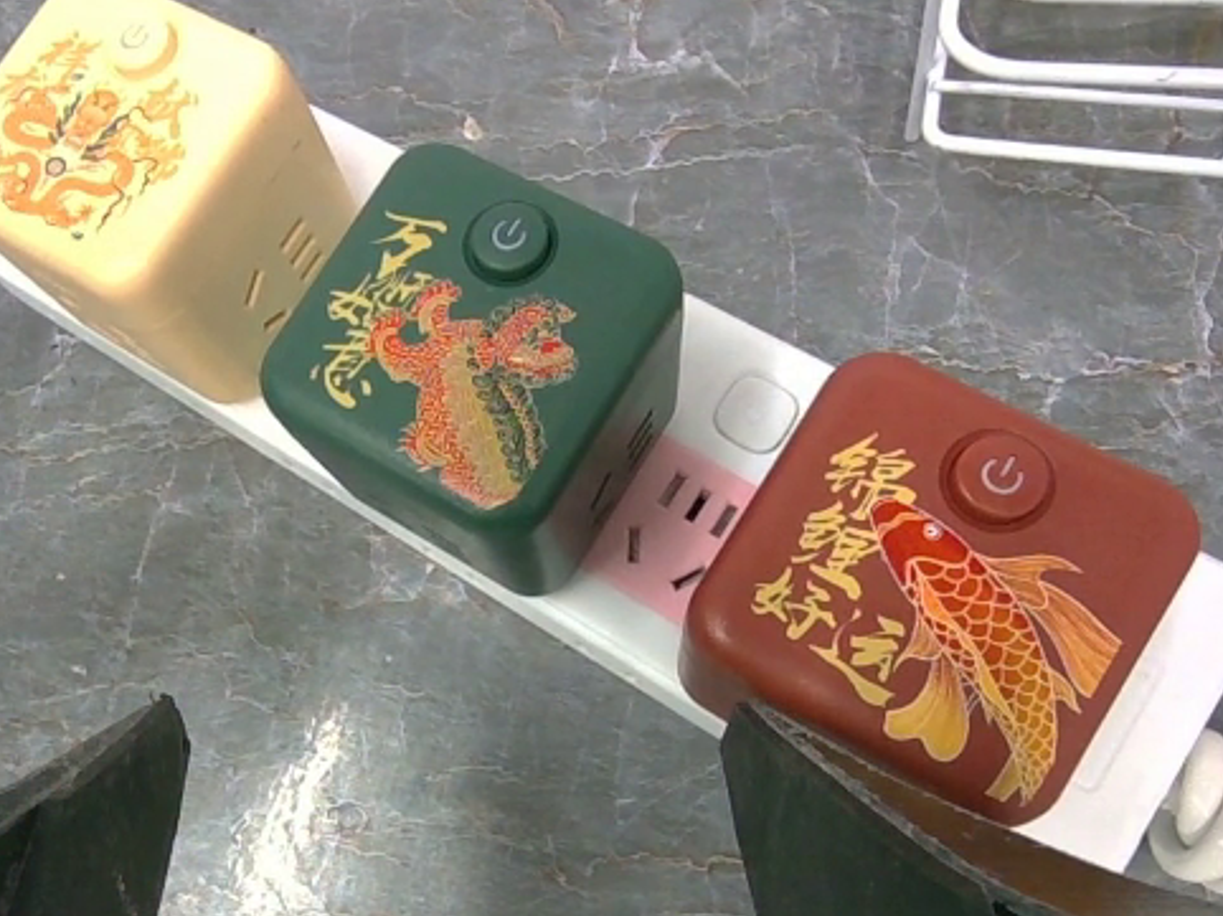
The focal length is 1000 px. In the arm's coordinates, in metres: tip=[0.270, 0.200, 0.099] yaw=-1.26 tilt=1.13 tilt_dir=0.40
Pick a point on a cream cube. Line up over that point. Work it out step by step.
Cream cube: pixel (145, 173)
Where the gripper would land: (522, 775)
Offset right in the picture ≈ -0.043 m
Offset up in the picture ≈ 0.083 m
Picture right, in the arm's axes = (cos(yaw), sin(yaw)) = (cos(-1.26), sin(-1.26)) = (0.306, -0.952)
Picture up, in the arm's axes = (-sin(yaw), cos(yaw)) = (0.952, 0.306)
Move = offset right × picture right + offset up × picture up = -0.043 × (0.306, -0.952) + 0.083 × (0.952, 0.306) = (0.066, 0.066) m
Target = tip + move = (0.270, 0.200) + (0.066, 0.066) = (0.336, 0.266) m
Length of the move = √(0.066² + 0.066²) = 0.093 m
Lined up before the move (within 0.02 m)? 0.093 ≥ 0.02, so no
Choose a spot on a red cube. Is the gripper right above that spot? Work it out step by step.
Red cube: pixel (942, 579)
Where the gripper would land: (522, 775)
Offset right in the picture ≈ 0.068 m
Offset up in the picture ≈ 0.018 m
Picture right, in the arm's axes = (cos(yaw), sin(yaw)) = (cos(-1.26), sin(-1.26)) = (0.306, -0.952)
Picture up, in the arm's axes = (-sin(yaw), cos(yaw)) = (0.952, 0.306)
Move = offset right × picture right + offset up × picture up = 0.068 × (0.306, -0.952) + 0.018 × (0.952, 0.306) = (0.038, -0.059) m
Target = tip + move = (0.270, 0.200) + (0.038, -0.059) = (0.308, 0.141) m
Length of the move = √(0.038² + (-0.059)²) = 0.070 m
Lined up (within 0.02 m)? 0.070 ≥ 0.02, so no
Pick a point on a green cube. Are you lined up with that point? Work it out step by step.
Green cube: pixel (473, 351)
Where the gripper would land: (522, 775)
Offset right in the picture ≈ 0.006 m (as if seen from straight overhead; perspective puts the point's pixel left of the landing spot)
Offset up in the picture ≈ 0.049 m
Picture right, in the arm's axes = (cos(yaw), sin(yaw)) = (cos(-1.26), sin(-1.26)) = (0.306, -0.952)
Picture up, in the arm's axes = (-sin(yaw), cos(yaw)) = (0.952, 0.306)
Move = offset right × picture right + offset up × picture up = 0.006 × (0.306, -0.952) + 0.049 × (0.952, 0.306) = (0.048, 0.009) m
Target = tip + move = (0.270, 0.200) + (0.048, 0.009) = (0.318, 0.209) m
Length of the move = √(0.048² + 0.009²) = 0.049 m
Lined up (within 0.02 m)? 0.049 ≥ 0.02, so no
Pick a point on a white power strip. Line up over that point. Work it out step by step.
White power strip: pixel (752, 414)
Where the gripper would land: (522, 775)
Offset right in the picture ≈ 0.051 m
Offset up in the picture ≈ 0.065 m
Picture right, in the arm's axes = (cos(yaw), sin(yaw)) = (cos(-1.26), sin(-1.26)) = (0.306, -0.952)
Picture up, in the arm's axes = (-sin(yaw), cos(yaw)) = (0.952, 0.306)
Move = offset right × picture right + offset up × picture up = 0.051 × (0.306, -0.952) + 0.065 × (0.952, 0.306) = (0.077, -0.029) m
Target = tip + move = (0.270, 0.200) + (0.077, -0.029) = (0.347, 0.171) m
Length of the move = √(0.077² + (-0.029)²) = 0.082 m
Lined up before the move (within 0.02 m)? 0.082 ≥ 0.02, so no
